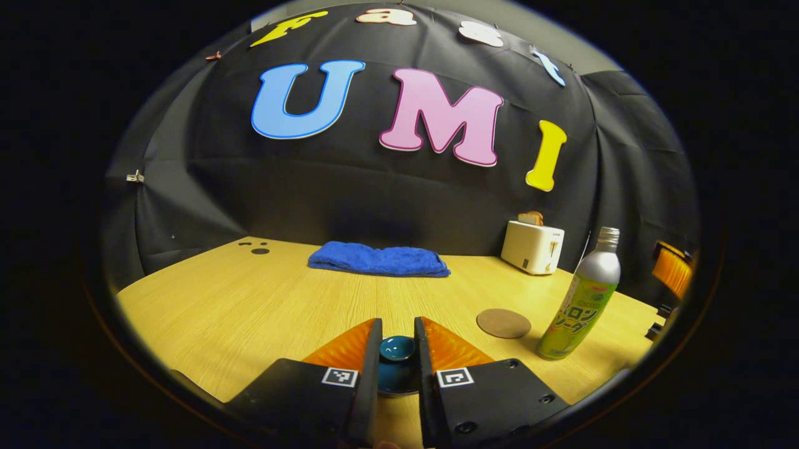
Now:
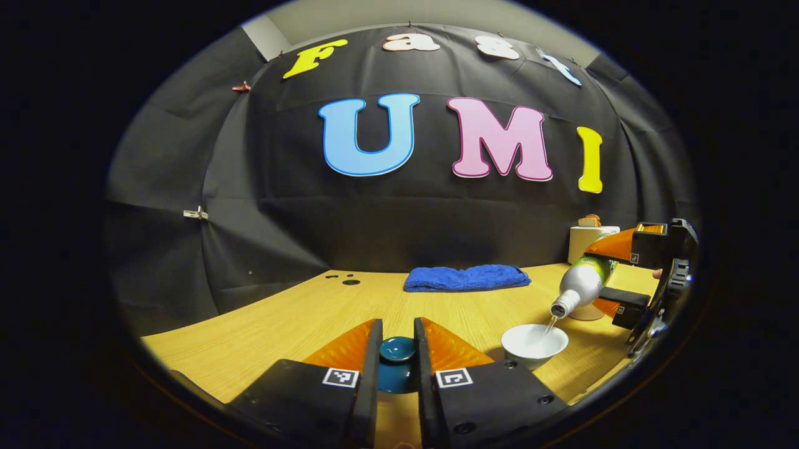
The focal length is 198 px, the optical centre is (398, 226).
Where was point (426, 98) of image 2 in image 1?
[373, 67]
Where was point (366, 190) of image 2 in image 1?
[285, 154]
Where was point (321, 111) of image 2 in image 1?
[263, 75]
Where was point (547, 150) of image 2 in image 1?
[497, 135]
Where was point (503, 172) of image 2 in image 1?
[438, 149]
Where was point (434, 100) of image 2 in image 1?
[381, 69]
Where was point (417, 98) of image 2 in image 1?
[362, 66]
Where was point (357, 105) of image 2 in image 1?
[298, 69]
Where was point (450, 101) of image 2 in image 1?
[398, 71]
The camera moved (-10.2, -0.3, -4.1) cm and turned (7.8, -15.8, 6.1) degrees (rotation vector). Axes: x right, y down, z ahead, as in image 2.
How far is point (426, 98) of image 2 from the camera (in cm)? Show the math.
In image 1: (373, 67)
Lens distortion: too large to triangulate
Depth ≈ 53.7 cm
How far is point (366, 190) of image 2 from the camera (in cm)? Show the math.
In image 1: (285, 154)
Lens distortion: too large to triangulate
Depth ≈ 62.4 cm
